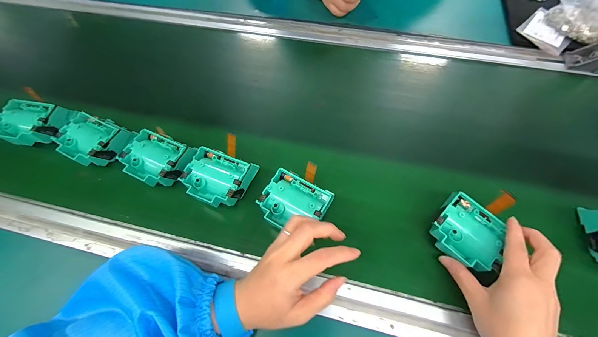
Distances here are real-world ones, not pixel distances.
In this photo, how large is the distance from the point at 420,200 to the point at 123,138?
0.427 meters

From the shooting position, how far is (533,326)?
8.42 inches

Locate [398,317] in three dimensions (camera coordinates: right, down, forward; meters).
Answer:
(0.106, 0.160, 0.274)

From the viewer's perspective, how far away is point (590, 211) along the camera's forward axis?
0.305 meters

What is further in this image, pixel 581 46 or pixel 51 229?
pixel 581 46

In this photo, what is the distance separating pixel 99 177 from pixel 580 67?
786 millimetres

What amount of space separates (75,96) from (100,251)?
35.4 cm

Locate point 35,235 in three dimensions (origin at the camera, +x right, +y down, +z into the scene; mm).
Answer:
(-350, 89, 340)

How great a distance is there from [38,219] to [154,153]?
0.585 feet

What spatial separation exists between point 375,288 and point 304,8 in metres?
0.529

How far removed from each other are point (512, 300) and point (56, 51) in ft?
3.913

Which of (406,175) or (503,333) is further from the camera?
(406,175)

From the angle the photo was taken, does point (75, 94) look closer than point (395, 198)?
No

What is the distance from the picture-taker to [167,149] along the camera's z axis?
346 mm

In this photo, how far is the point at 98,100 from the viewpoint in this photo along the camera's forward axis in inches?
21.27

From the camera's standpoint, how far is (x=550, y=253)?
23.8 cm

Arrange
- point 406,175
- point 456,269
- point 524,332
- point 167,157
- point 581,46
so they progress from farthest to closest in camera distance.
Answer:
point 581,46 → point 406,175 → point 167,157 → point 456,269 → point 524,332

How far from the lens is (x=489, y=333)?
0.231m

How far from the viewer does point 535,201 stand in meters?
0.350

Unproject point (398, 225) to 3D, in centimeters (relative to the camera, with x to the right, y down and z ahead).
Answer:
(12.6, 7.2, 32.4)

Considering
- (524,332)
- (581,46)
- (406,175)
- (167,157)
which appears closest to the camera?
(524,332)

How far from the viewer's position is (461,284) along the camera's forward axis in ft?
0.870

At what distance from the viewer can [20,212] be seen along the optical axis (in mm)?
350
